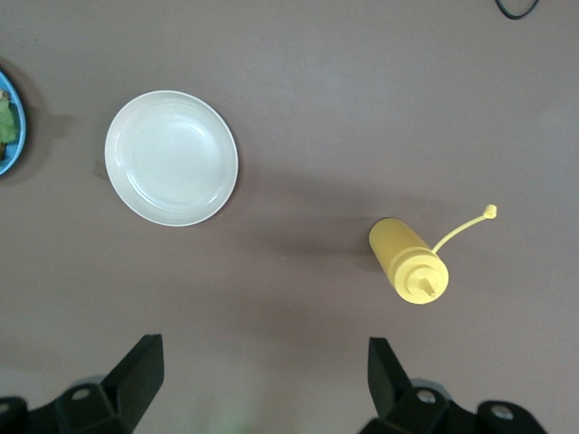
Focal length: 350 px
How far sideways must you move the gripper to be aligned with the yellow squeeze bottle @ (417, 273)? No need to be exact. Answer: right: 14 cm
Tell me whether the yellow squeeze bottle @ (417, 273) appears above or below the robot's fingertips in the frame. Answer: above
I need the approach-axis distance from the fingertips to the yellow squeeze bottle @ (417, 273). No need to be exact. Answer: approx. 19 cm
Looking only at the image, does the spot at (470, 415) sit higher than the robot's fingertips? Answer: no
